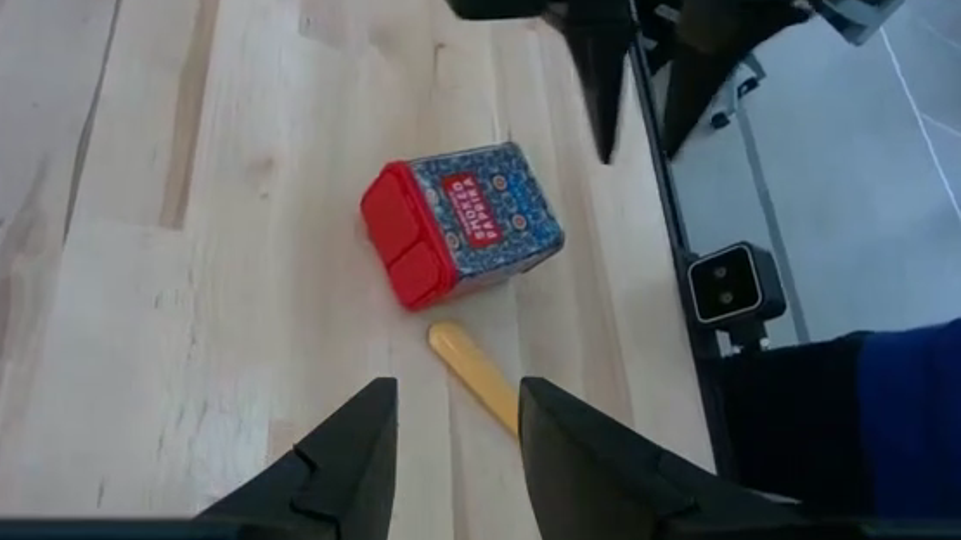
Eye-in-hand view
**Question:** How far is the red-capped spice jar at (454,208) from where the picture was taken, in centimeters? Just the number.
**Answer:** 26.2

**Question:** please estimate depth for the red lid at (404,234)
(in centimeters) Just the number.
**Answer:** 26.1

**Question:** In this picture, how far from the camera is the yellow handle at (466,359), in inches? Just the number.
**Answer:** 11.2

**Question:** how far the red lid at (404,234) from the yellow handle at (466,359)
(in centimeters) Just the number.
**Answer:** 7.1

